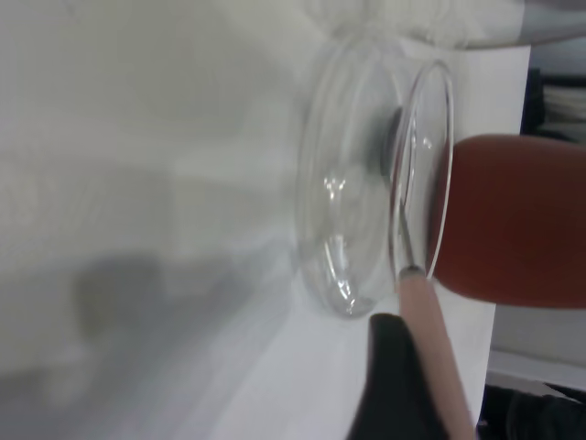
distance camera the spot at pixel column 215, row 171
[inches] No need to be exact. 5 inches.
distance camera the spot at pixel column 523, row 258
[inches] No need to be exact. 11 inches.
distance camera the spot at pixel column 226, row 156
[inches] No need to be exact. 5 inches.
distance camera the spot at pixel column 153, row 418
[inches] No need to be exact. 4 inches.
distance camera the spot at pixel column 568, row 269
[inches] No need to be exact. 11 inches.
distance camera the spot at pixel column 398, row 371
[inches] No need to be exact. 4 inches.
